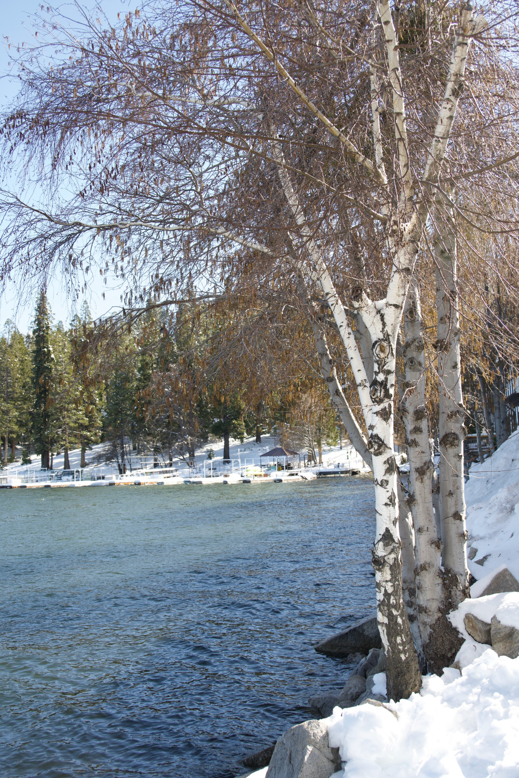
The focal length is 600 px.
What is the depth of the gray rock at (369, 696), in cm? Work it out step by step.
Endpoints: (355, 700), (386, 697)
Real span: about 29.8 cm
Span in pixels = sqrt((386 - 355)^2 + (700 - 697)^2) = 31 px
Depth = focal length * real span / span in pixels = 600 * 29.8 / 31 = 576.8 cm
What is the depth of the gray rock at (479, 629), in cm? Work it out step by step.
Endpoints: (465, 614), (491, 644)
Real span: about 37.8 cm
Span in pixels = sqrt((491 - 465)^2 + (644 - 614)^2) = 40 px
Depth = focal length * real span / span in pixels = 600 * 37.8 / 40 = 567.0 cm
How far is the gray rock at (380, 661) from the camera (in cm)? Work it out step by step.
Endpoints: (382, 648), (374, 673)
Real span: about 28.5 cm
Span in pixels = sqrt((382 - 374)^2 + (673 - 648)^2) = 26 px
Depth = focal length * real span / span in pixels = 600 * 28.5 / 26 = 657.7 cm
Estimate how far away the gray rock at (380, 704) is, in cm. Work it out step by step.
Endpoints: (361, 702), (398, 718)
Real span: about 33.6 cm
Span in pixels = sqrt((398 - 361)^2 + (718 - 702)^2) = 40 px
Depth = focal length * real span / span in pixels = 600 * 33.6 / 40 = 504.0 cm
